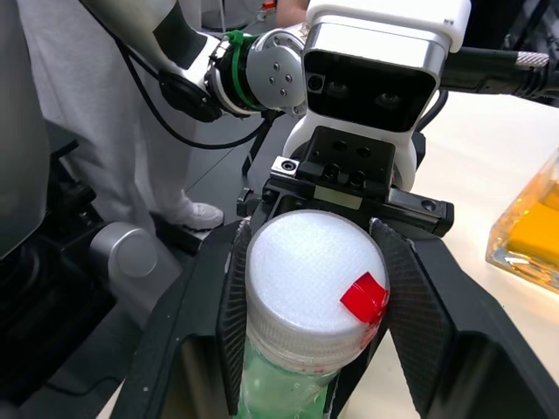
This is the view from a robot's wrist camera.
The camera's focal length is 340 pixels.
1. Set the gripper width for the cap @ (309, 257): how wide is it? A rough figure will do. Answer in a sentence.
Side to side, the width of the cap @ (309, 257) is about 3 cm.
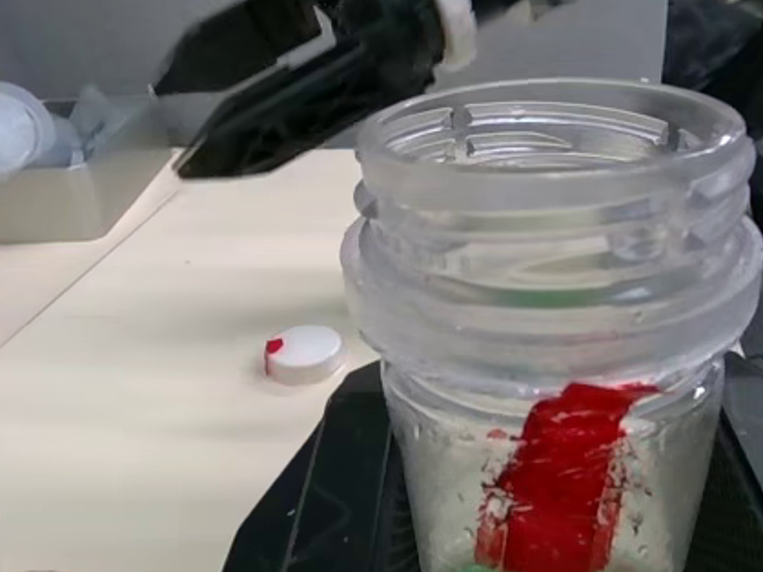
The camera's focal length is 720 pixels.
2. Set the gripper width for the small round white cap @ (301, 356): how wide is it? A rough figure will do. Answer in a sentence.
Side to side, the width of the small round white cap @ (301, 356) is about 4 cm.
